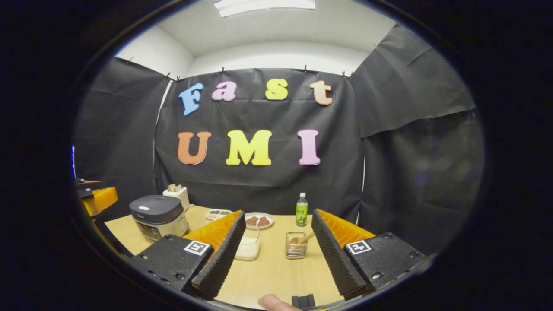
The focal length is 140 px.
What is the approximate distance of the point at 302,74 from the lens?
104.2 centimetres

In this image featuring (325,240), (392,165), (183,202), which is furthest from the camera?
(183,202)

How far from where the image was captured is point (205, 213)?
764 mm

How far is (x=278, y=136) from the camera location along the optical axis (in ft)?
3.379

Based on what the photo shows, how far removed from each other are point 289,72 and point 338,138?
797 mm

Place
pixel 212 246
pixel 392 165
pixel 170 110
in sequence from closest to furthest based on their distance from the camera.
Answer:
pixel 212 246 → pixel 392 165 → pixel 170 110

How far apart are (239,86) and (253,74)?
19.6 cm

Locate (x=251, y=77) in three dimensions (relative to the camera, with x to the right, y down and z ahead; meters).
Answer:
(-0.219, -0.807, 1.008)

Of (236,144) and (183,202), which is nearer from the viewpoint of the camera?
(183,202)

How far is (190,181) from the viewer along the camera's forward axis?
940mm

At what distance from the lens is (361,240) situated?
64mm

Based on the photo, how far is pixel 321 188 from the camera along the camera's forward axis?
97.0 cm

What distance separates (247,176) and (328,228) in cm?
94.1

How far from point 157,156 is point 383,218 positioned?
1.848 m

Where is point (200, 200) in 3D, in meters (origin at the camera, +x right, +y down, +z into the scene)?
(-0.605, 0.382, 0.944)

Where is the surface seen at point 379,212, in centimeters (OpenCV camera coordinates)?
(70.7, 41.7, 68.2)

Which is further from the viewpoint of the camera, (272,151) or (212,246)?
(272,151)

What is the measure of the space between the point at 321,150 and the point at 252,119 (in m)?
0.589

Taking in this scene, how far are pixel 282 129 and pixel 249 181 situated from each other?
0.507 meters

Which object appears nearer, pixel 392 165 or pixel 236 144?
pixel 392 165

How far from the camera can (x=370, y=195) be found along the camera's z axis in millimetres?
818

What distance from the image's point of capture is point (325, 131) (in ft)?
3.208

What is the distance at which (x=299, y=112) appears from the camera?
101.6 centimetres
